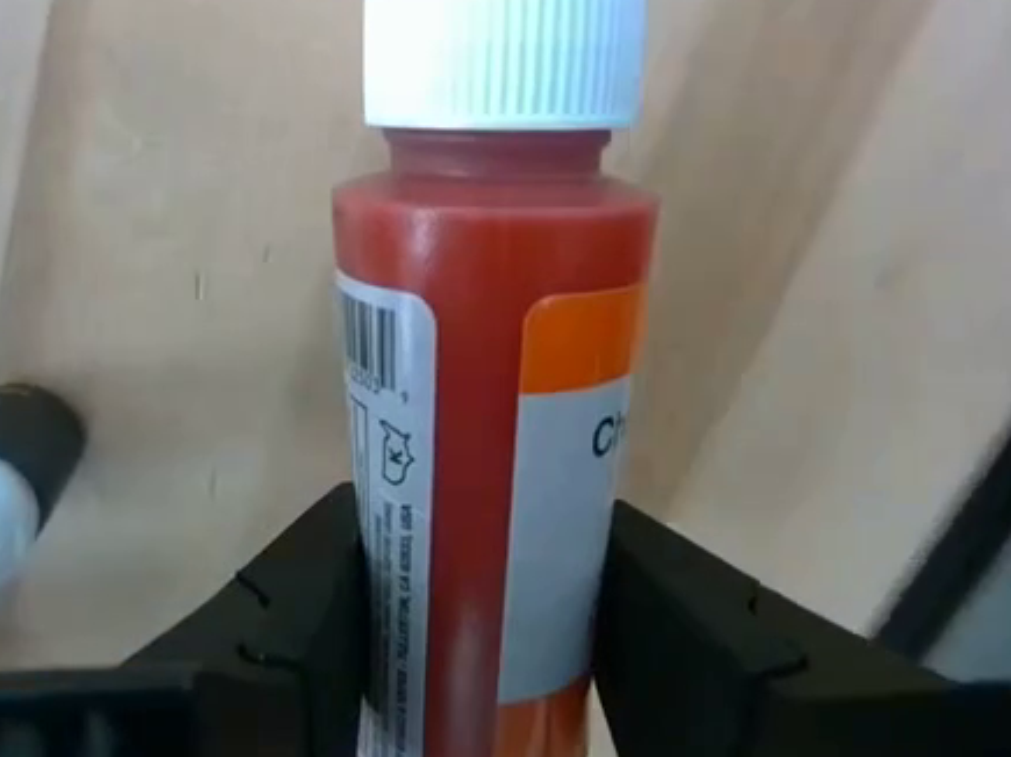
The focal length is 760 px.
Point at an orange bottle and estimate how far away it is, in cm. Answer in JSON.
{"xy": [489, 386], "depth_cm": 7.2}
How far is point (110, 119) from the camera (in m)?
0.11
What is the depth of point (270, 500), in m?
0.13
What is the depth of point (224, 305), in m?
0.12
